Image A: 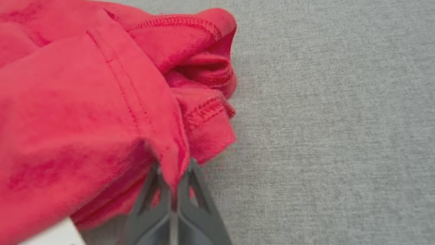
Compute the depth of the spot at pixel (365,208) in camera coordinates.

I'd say 139 mm.

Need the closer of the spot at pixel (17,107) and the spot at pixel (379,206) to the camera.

The spot at pixel (17,107) is the nearer one.

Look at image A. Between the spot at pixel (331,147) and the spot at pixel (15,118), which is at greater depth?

Probably the spot at pixel (331,147).

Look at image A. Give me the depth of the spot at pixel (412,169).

I'd say 148 mm.

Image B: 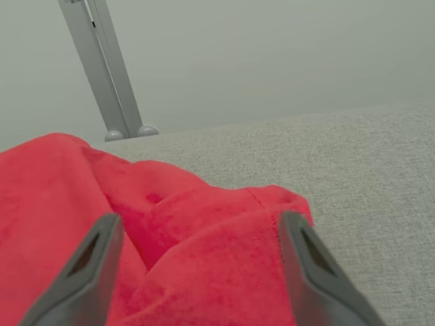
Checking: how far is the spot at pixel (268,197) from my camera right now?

216 mm or so.

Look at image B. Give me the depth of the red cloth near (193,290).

The red cloth near (193,290) sits about 163 mm away.

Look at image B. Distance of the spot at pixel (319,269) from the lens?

About 88 mm.

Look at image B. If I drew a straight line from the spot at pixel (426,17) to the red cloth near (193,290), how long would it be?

Just about 607 mm.

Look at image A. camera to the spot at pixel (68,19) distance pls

Close to 204 mm.

